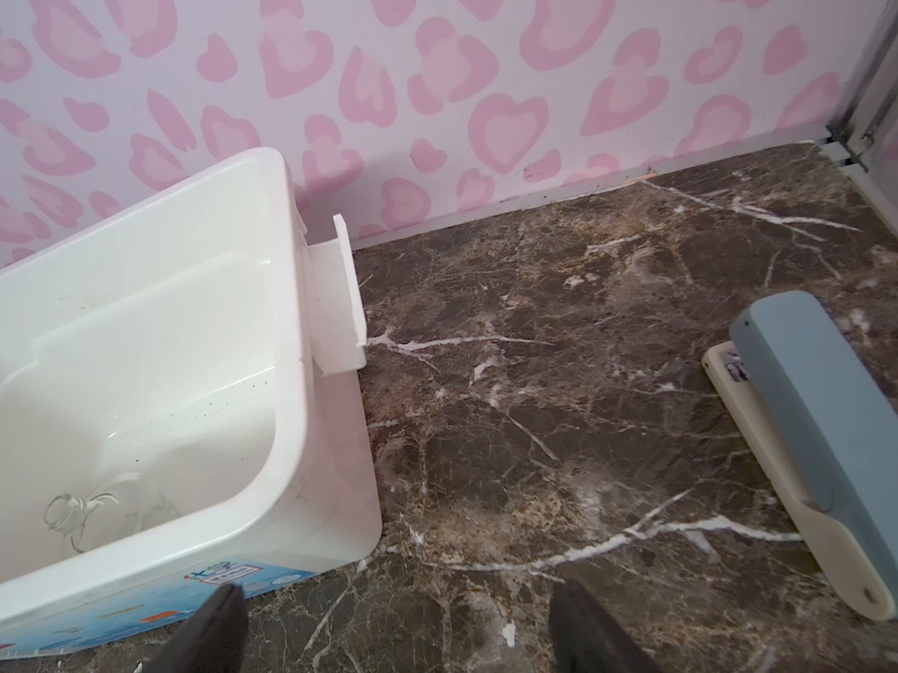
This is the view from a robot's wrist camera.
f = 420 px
[request] The white bin located at (162, 349), left of the hand or right of it?
[reply] left
[request] Tell me the sideways offset of the blue stapler located at (883, 526) relative to the end effector. Report lengths in cm.
[reply] right 21.7
[request] What distance along the pointing axis separates the jaws from the blue stapler located at (883, 526) in cm?
[reply] 7.1
